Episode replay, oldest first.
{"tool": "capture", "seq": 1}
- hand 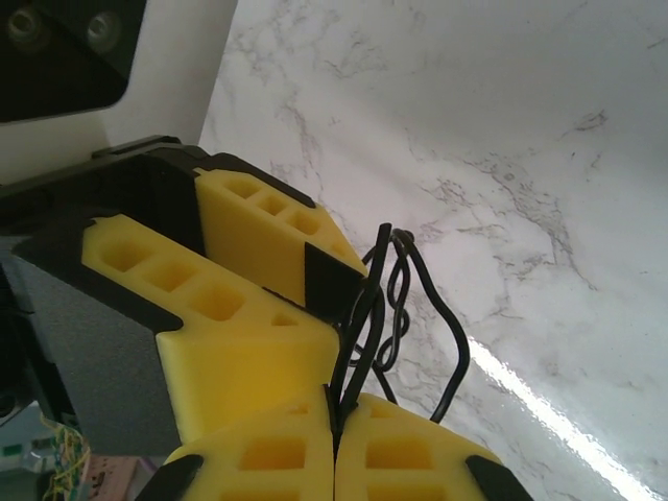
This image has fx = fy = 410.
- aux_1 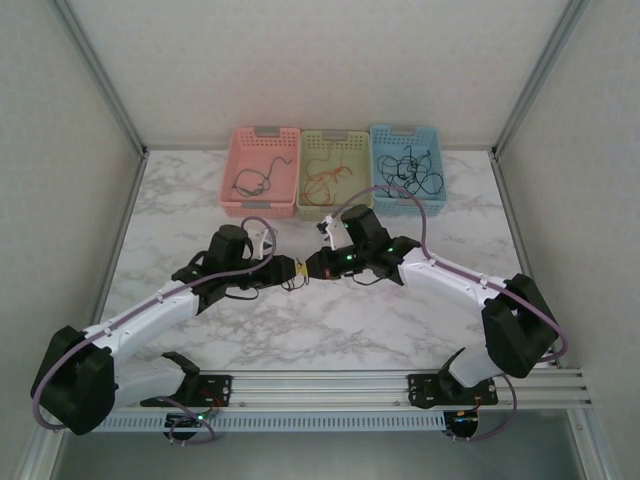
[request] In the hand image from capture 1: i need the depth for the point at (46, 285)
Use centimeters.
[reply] 8.3 cm.
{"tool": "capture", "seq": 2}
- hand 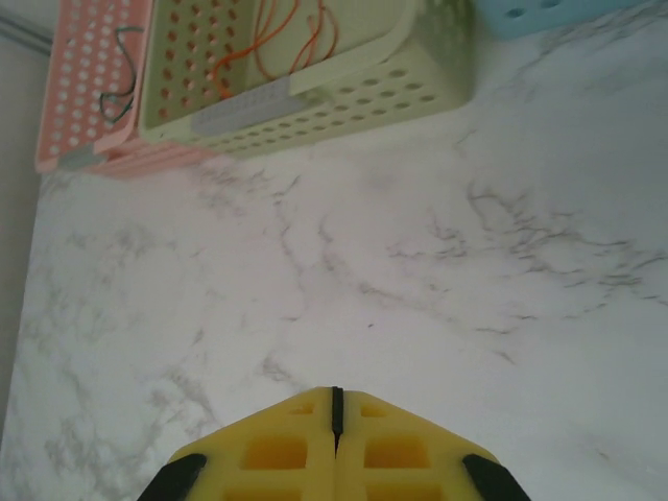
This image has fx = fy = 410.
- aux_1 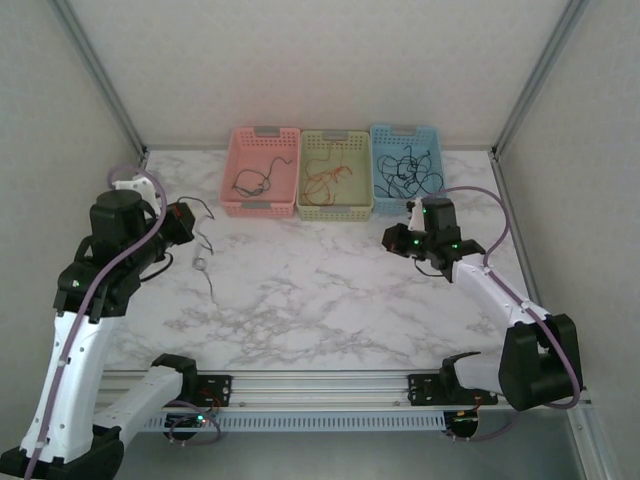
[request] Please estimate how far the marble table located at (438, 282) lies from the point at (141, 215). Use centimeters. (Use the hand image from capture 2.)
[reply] 33.8 cm.
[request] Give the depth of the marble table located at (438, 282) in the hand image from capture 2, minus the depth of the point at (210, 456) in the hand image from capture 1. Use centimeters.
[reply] 15.7 cm.
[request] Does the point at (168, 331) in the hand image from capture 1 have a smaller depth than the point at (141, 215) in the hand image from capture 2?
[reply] Yep.
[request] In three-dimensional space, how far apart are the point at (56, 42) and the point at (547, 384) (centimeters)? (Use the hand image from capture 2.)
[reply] 53.2 cm.
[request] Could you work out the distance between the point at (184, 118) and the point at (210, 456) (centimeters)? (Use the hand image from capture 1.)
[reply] 60.9 cm.
